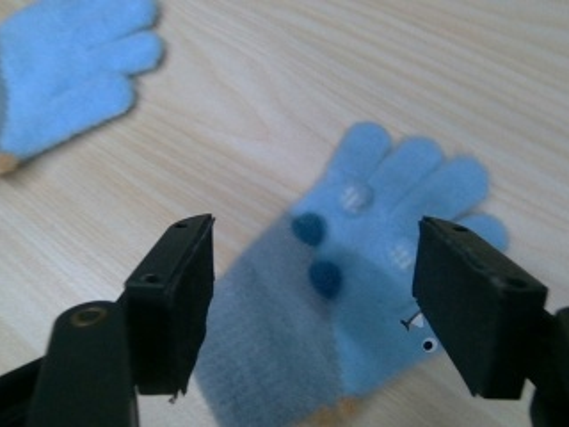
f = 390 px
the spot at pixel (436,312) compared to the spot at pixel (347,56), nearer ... the spot at pixel (436,312)
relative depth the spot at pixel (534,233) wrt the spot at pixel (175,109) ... -1.2 in
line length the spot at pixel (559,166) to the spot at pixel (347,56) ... 3.9 in
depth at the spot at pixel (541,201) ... 6.0 in
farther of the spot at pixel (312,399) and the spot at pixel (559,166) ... the spot at pixel (559,166)
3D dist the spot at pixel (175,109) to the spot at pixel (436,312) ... 5.6 in
